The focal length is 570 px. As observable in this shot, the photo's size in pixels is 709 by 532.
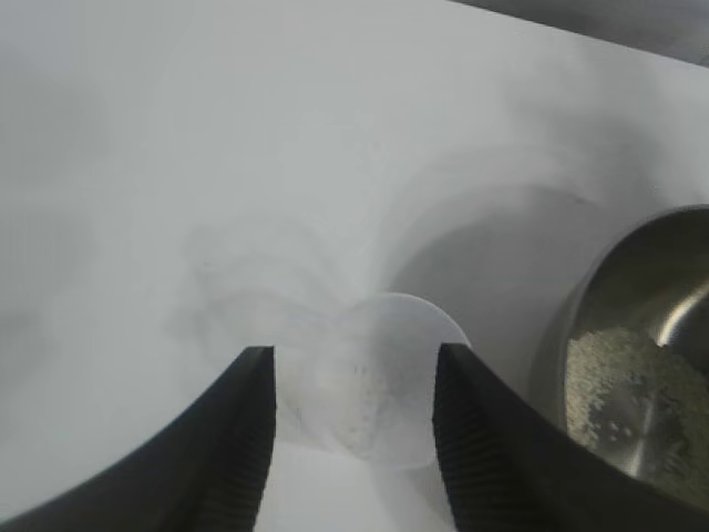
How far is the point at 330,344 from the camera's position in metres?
0.319

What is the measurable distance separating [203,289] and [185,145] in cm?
8.9

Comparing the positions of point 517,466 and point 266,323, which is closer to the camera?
point 517,466

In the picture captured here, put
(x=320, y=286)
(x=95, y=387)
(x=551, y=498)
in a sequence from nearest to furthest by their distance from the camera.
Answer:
(x=551, y=498) < (x=95, y=387) < (x=320, y=286)

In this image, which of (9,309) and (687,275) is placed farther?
(687,275)

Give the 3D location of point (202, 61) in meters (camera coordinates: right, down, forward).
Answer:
(-0.100, -0.120, 0.361)

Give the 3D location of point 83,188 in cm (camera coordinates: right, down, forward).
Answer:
(-15.4, -3.5, 31.8)

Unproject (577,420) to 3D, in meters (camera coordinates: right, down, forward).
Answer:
(0.125, 0.098, 0.333)

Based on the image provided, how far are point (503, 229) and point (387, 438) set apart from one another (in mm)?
150

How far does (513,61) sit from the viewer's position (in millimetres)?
417

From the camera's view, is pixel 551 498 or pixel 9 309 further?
pixel 9 309

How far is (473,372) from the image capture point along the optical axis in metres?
0.104

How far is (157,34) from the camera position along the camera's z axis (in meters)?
0.361

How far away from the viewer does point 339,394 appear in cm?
31.2

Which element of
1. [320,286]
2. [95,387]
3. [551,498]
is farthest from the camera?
[320,286]

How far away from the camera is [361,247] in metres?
0.343

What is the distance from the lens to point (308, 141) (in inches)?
14.13

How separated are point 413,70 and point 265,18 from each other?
0.105 m

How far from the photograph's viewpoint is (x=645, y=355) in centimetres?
35.6

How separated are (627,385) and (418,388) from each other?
5.22 inches

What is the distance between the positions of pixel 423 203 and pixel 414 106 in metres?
0.071

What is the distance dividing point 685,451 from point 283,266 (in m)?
0.261

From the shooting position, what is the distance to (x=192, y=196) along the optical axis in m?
0.330
